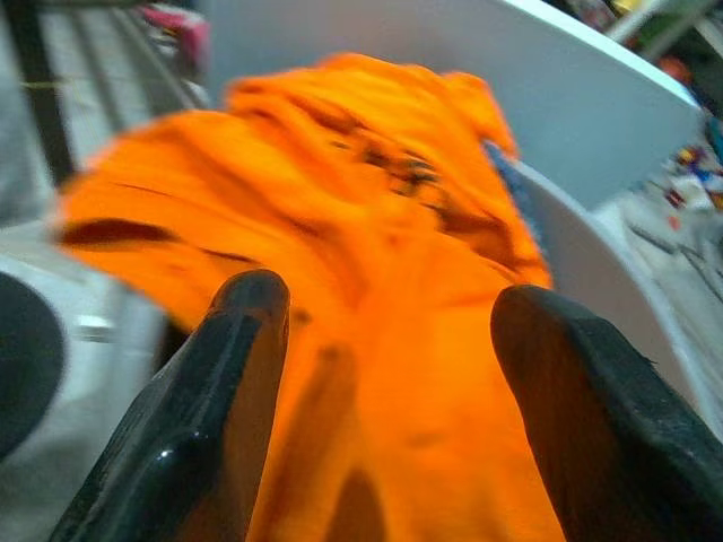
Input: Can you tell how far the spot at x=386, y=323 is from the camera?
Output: That's 17.0 cm.
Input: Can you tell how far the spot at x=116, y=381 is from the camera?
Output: That's 15.2 cm.
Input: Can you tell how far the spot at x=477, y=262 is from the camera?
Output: That's 21.3 cm.
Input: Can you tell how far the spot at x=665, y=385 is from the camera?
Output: That's 6.5 cm.
